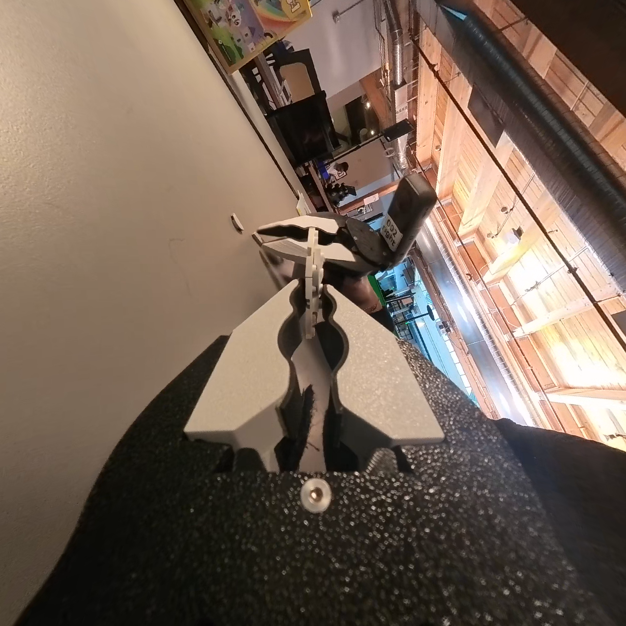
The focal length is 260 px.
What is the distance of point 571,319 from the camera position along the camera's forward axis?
12.849 feet

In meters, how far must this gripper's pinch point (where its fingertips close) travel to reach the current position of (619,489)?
0.304

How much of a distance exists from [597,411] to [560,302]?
5.948 feet

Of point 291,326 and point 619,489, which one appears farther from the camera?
point 619,489

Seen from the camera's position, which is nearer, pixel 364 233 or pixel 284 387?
pixel 284 387

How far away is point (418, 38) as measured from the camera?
4.407m

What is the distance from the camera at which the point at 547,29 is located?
214.9 cm

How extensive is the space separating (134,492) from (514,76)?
3713 mm

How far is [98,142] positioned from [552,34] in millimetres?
3588

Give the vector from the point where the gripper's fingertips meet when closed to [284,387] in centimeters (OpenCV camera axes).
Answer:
(-0.8, 3.6, -7.7)

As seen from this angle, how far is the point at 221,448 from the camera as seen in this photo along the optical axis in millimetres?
61

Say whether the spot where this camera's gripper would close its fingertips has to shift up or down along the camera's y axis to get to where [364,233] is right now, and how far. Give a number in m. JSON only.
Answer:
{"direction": "up", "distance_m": 0.084}

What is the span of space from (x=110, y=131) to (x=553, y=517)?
383 millimetres

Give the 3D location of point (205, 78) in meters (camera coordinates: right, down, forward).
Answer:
(-0.119, -0.259, 0.291)

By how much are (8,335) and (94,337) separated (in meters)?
0.020

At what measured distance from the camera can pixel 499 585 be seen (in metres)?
0.040

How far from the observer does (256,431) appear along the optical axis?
0.065 m

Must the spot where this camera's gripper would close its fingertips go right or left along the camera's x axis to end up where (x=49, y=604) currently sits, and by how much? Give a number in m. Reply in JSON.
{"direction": "left", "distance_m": 0.041}

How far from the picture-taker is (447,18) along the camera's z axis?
2.870 meters

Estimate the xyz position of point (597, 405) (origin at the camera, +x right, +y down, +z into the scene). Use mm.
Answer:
(3825, 1237, 3527)

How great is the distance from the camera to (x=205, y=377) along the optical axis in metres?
0.079

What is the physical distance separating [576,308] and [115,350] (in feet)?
15.499

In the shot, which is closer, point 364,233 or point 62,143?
point 62,143

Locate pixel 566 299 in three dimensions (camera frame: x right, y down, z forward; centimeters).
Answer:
(368.5, -20.1, 381.3)

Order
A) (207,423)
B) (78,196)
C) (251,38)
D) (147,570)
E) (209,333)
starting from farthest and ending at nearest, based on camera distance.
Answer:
(251,38), (209,333), (78,196), (207,423), (147,570)

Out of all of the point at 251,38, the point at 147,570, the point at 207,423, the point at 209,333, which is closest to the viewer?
the point at 147,570

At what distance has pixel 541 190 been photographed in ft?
11.083
